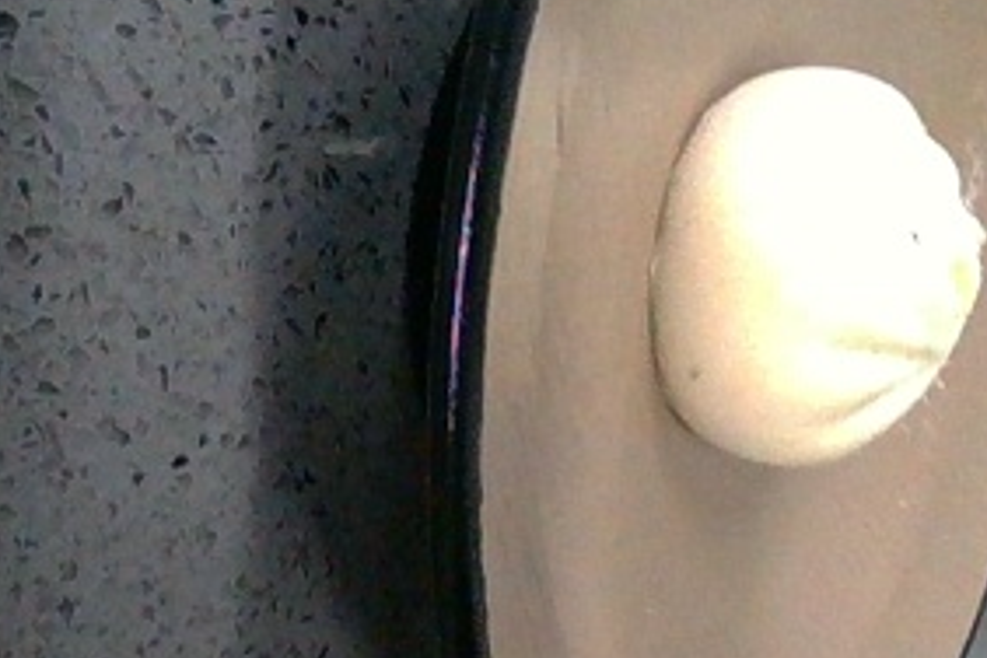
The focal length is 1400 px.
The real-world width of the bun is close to 4.5 centimetres.
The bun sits 18.6 centimetres from the camera.
